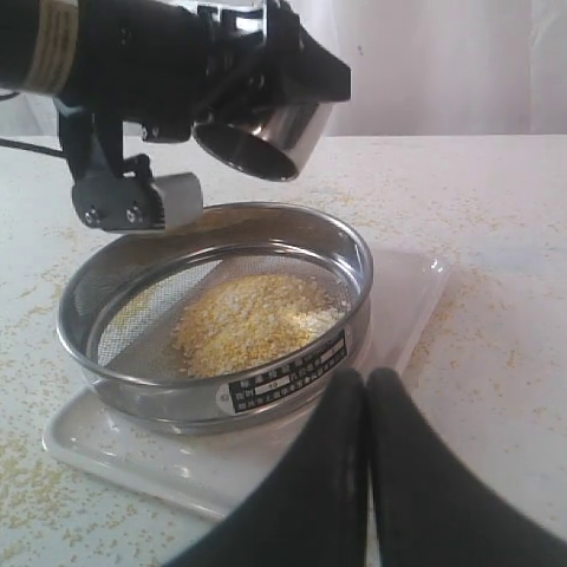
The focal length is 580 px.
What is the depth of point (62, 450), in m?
0.347
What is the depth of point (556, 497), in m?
0.288
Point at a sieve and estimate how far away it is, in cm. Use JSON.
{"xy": [124, 301], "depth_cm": 43.6}
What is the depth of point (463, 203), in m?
0.561
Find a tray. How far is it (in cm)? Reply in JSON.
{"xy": [203, 475], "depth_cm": 32.0}
